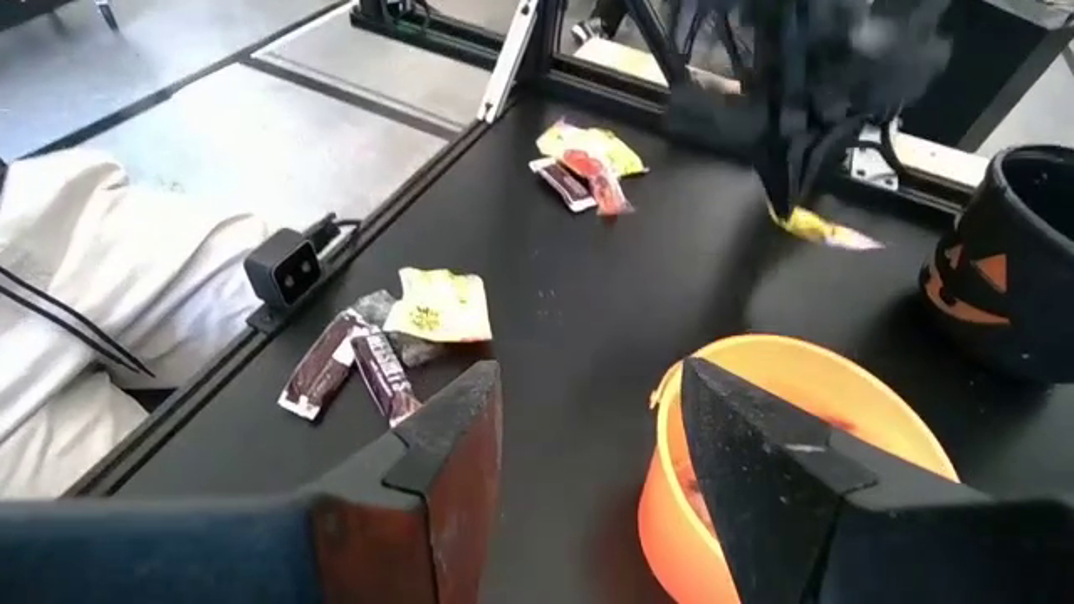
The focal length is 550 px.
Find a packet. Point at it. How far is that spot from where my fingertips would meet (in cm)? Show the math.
Where the fingertips would meet: at (587, 391), depth ≈ 10.9 cm
Packet: at (319, 376), depth ≈ 37.8 cm
Forward = object depth − fingertip depth = 37.8 − 10.9 = 26.9 cm
Right of the fingertips ≈ -16.0 cm
Down from the fingertips ≈ 3.6 cm
Straight-line distance = √(forward² + right² + down²) = √(26.9² + (-16.0)² + 3.6²) = 31.5 cm
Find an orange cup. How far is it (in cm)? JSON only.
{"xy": [784, 363], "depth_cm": 31.6}
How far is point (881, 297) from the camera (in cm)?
50.6
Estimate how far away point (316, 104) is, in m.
2.062
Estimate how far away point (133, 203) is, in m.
0.608
